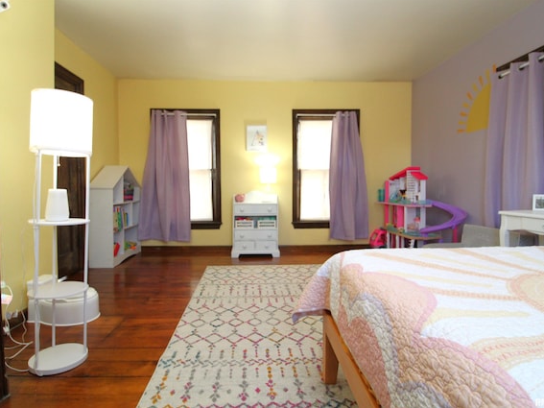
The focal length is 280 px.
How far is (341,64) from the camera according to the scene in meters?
3.57

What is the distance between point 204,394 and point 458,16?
11.4ft

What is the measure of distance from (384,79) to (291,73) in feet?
4.46

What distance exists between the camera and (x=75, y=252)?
118 inches

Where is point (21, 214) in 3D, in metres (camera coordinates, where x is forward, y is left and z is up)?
(1.82, 1.67, -0.07)

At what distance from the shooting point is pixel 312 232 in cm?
420

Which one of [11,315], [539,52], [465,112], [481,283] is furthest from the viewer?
[465,112]

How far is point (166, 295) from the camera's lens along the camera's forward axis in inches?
95.0

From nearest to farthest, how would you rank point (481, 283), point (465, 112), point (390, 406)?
point (390, 406)
point (481, 283)
point (465, 112)

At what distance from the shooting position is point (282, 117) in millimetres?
4074

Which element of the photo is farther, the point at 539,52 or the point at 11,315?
the point at 539,52

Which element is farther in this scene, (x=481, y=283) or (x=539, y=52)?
(x=539, y=52)

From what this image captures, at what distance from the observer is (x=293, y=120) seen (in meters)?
4.08

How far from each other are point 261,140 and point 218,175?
30.9 inches

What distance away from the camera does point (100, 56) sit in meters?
3.20

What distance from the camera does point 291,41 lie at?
2.97m

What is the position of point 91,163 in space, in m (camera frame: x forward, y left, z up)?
(3.20, 2.09, 0.47)

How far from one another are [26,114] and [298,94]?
3.17m

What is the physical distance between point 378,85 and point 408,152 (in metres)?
1.05

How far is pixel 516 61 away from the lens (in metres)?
2.57

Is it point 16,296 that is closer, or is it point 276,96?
point 16,296

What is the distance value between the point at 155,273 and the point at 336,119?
3.05 meters

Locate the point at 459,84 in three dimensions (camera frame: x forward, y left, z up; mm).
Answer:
(3307, -2101, 1351)
